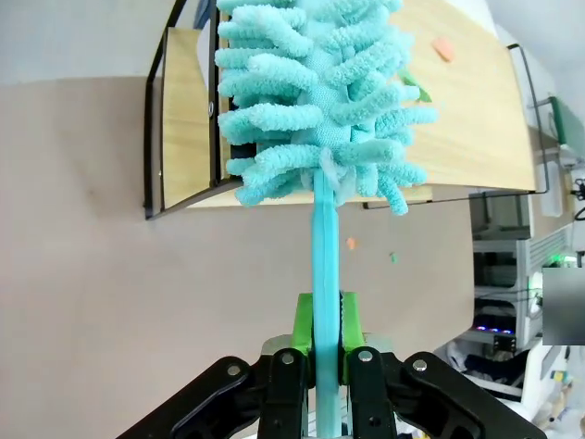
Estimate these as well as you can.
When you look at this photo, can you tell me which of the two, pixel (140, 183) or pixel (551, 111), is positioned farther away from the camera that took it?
pixel (551, 111)
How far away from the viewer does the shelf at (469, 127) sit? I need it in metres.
0.266
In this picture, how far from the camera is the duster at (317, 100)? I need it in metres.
0.098
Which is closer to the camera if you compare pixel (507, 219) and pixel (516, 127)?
pixel (516, 127)
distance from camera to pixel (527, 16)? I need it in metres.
1.542
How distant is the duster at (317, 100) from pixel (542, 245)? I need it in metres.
2.117
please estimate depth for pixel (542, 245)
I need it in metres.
1.600
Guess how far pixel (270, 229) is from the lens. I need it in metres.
0.540
